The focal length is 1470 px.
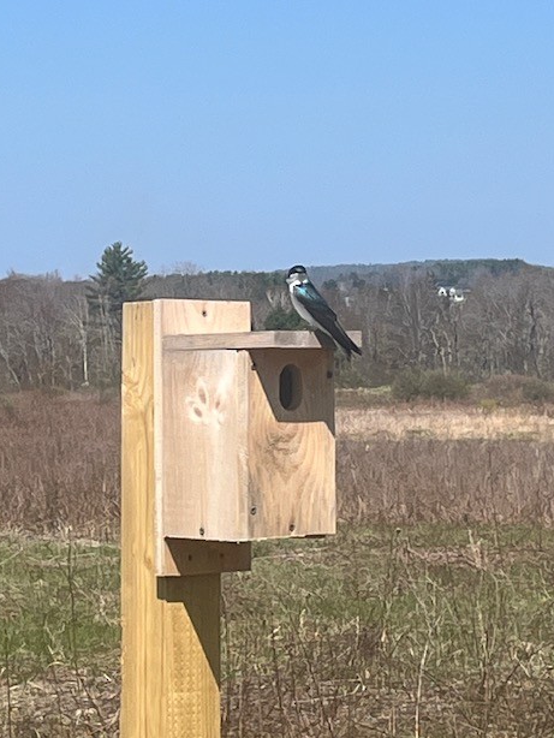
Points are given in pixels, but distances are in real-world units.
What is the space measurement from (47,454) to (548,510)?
16.4 feet

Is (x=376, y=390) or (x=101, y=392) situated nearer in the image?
(x=101, y=392)

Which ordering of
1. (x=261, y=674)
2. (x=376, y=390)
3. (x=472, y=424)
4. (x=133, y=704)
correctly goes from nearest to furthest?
(x=133, y=704) < (x=261, y=674) < (x=472, y=424) < (x=376, y=390)

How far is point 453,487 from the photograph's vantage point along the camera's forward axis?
1187 cm

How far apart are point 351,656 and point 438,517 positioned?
5.59 metres

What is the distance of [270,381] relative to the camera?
3.18m

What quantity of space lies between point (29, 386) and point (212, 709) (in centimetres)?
3428

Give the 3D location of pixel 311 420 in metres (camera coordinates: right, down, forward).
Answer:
(0.08, 0.12, 3.35)

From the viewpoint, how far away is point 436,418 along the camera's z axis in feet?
104

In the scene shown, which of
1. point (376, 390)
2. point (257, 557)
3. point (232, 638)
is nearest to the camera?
point (232, 638)

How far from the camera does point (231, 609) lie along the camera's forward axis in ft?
23.7

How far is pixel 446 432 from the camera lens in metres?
25.5

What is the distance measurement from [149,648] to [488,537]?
23.9 ft

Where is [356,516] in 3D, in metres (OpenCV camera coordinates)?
(0.61, 1.13, 11.34)

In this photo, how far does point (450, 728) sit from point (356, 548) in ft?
16.6

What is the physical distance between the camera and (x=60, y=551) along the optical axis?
9432 mm

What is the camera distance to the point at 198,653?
122 inches

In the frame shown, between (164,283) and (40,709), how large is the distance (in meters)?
63.6

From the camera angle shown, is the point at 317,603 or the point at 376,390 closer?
the point at 317,603

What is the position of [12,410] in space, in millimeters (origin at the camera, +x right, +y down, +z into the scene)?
(-4062, 637, 22637)

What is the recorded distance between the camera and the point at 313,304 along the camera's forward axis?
372 centimetres

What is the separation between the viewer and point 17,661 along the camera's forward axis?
6.06 m

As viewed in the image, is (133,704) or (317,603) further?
(317,603)
